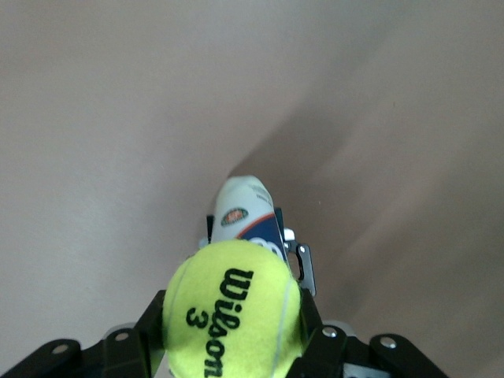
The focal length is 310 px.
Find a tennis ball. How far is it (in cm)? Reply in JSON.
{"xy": [231, 324], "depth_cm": 11.9}
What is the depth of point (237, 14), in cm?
33.3
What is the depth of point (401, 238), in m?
0.476
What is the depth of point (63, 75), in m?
0.345
